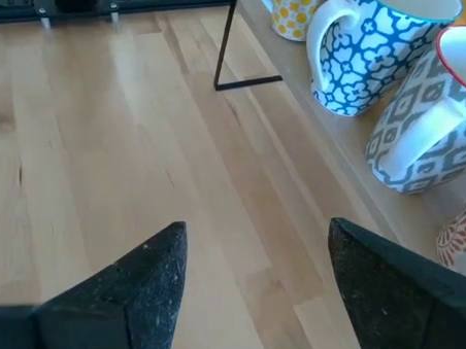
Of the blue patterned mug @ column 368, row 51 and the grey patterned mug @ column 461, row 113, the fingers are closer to the grey patterned mug.
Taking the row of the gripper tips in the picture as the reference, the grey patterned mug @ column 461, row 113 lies above it.
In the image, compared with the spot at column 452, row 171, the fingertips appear lower.
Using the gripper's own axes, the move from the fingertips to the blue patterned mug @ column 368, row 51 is 0.097 m right, 0.063 m up and 0.171 m forward.
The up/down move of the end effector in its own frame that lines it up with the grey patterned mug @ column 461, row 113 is 0.027 m up.
